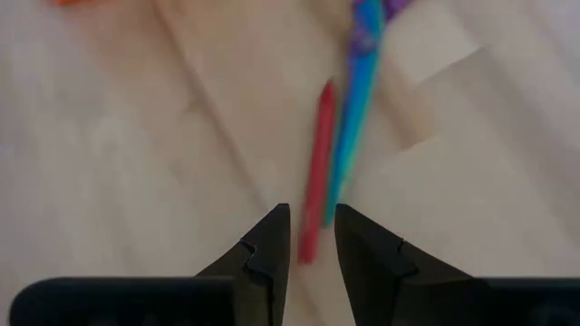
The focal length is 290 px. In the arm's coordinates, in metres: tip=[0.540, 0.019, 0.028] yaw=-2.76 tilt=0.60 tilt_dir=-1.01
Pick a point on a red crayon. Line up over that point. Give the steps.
Red crayon: pixel (314, 170)
Spot straight below the gripper: (316, 218)
Gap right in the picture ≈ -0.002 m
Gap up in the picture ≈ 0.022 m
Picture right, in the arm's axes = (cos(yaw), sin(yaw)) = (cos(-2.76), sin(-2.76)) = (-0.928, -0.372)
Picture up, in the arm's axes = (-sin(yaw), cos(yaw)) = (0.372, -0.928)
Move = gap right × picture right + gap up × picture up = -0.002 × (-0.928, -0.372) + 0.022 × (0.372, -0.928) = (0.010, -0.020) m
Goal = tip + move = (0.540, 0.019) + (0.010, -0.020) = (0.550, -0.001) m
Distance to move = √(0.010² + (-0.020)²) = 0.022 m
Lined up to begin with (within 0.02 m)? 0.022 ≥ 0.02, so no
